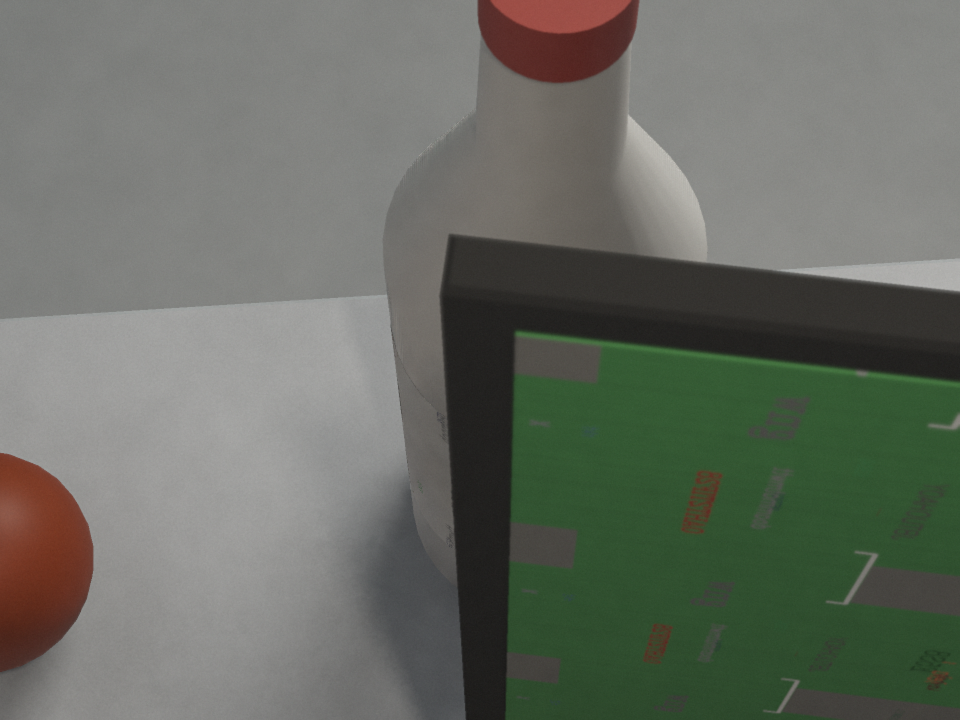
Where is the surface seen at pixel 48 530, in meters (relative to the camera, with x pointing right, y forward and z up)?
(-0.125, 0.566, -0.050)

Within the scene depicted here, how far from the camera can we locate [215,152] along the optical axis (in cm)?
171.3

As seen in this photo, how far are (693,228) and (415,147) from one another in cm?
128.1

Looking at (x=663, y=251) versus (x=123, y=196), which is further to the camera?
(x=123, y=196)

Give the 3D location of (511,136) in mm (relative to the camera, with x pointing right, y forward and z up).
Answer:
(6, 383, 44)

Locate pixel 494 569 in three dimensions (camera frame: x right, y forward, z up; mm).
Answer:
(2, 325, -35)

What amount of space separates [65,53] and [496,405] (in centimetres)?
156.9

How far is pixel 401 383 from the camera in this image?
0.50m

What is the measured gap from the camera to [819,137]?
171.5 cm

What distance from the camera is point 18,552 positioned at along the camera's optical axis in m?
0.56

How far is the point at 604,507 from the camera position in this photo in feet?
0.94

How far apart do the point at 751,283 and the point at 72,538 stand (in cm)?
38.5

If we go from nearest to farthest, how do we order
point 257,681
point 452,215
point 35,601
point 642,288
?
point 642,288 < point 452,215 < point 35,601 < point 257,681

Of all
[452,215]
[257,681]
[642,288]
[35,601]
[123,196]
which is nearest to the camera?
[642,288]

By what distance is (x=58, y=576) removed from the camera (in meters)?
0.57

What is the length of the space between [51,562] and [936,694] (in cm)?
29.1

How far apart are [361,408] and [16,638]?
0.14 metres

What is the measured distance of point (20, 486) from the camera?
0.57 m

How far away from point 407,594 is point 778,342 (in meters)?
0.40

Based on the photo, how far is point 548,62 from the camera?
1.159ft

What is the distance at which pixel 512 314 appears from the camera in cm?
22.8

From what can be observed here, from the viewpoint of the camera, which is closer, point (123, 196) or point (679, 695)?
point (679, 695)
